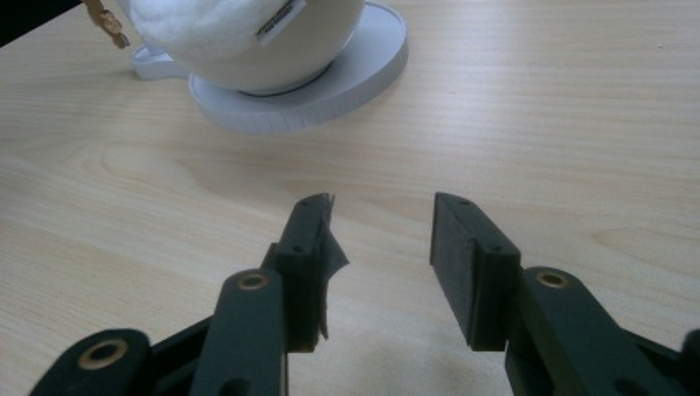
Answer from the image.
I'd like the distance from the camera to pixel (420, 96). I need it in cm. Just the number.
22.2
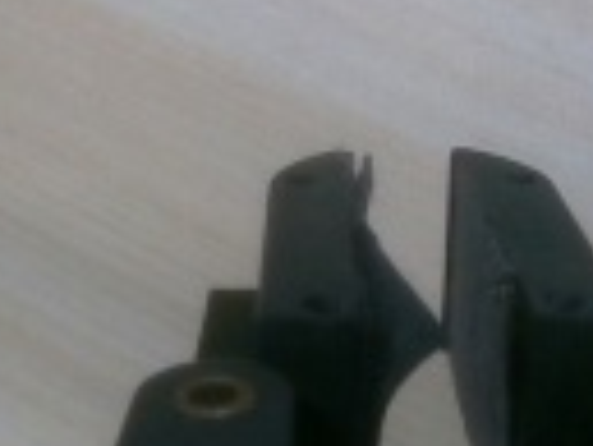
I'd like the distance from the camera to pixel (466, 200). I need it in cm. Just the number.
9.9
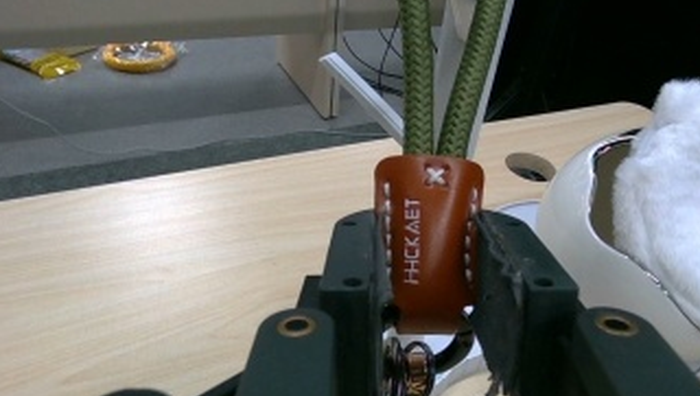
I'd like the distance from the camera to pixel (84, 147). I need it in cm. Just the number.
152.3
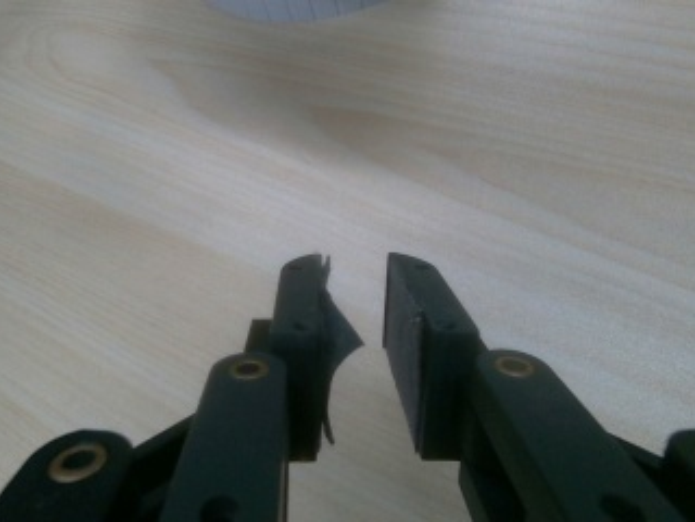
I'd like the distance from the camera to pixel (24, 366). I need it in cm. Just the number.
16.9
